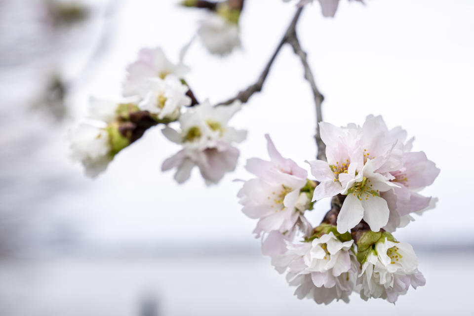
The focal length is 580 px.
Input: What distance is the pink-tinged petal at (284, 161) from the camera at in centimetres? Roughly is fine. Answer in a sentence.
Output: The scene depth at the pink-tinged petal at (284, 161) is 20 centimeters.
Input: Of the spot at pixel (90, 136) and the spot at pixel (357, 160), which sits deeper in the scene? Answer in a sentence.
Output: Comparing the spot at pixel (357, 160) and the spot at pixel (90, 136), the more distant object is the spot at pixel (90, 136).
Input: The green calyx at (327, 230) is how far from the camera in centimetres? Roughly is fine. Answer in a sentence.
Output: The green calyx at (327, 230) has a depth from the camera of 19 centimeters.
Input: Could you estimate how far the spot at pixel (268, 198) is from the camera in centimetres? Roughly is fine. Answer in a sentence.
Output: The spot at pixel (268, 198) lies at roughly 20 centimeters from the camera.
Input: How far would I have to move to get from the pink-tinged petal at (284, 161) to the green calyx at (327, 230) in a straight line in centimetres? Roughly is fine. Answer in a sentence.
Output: The actual distance between the pink-tinged petal at (284, 161) and the green calyx at (327, 230) is close to 3 centimeters.
